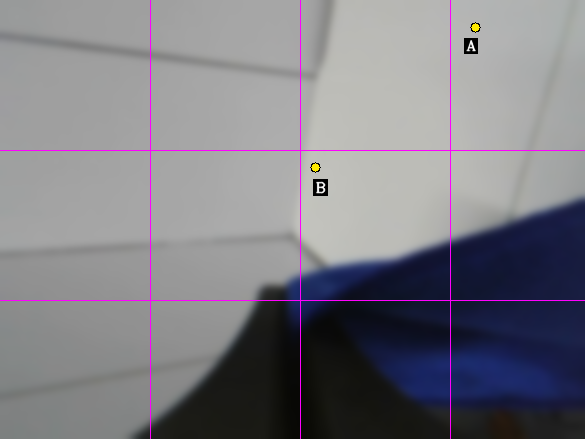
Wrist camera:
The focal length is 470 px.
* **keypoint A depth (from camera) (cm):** 68.0
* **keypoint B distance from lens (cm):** 107.2
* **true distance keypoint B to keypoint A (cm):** 47.4
